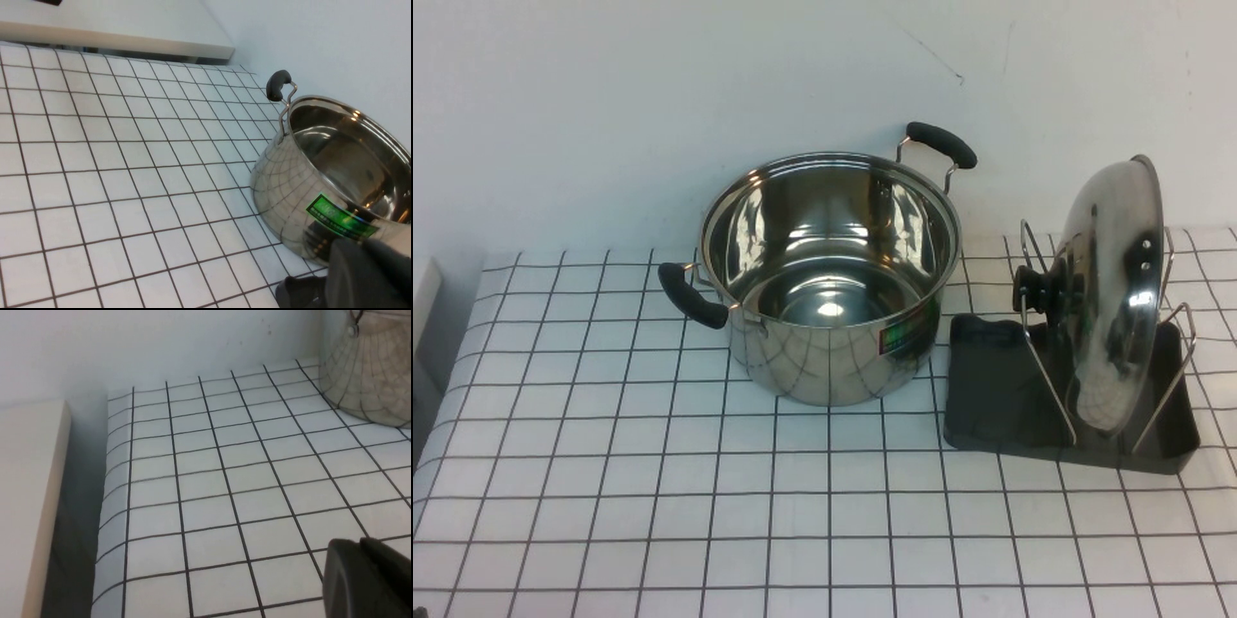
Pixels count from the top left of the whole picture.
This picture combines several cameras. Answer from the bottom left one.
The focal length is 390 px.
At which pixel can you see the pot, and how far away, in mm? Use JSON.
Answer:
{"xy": [372, 381], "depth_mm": 419}

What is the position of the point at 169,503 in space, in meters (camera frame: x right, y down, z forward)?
(-0.033, 0.034, 0.380)

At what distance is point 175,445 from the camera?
45.8 cm

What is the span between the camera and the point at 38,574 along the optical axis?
34.7 cm

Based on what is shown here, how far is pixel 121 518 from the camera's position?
37.5 centimetres

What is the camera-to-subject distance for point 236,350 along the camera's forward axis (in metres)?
0.58

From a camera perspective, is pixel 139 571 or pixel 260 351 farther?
pixel 260 351

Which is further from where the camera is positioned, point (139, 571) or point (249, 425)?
point (249, 425)

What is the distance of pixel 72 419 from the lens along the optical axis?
2.041 ft

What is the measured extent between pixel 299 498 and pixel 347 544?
0.864 feet

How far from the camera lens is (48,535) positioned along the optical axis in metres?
0.40

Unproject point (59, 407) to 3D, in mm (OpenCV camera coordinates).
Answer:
(-213, -91, 578)

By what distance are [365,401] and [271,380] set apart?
0.513 ft

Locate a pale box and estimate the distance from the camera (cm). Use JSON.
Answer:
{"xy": [26, 503], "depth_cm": 41.0}

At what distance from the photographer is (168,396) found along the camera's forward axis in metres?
0.56

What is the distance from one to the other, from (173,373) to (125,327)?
9.5 centimetres

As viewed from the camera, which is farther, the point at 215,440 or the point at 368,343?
the point at 215,440

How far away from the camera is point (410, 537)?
315 mm

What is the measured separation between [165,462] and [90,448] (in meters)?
0.27
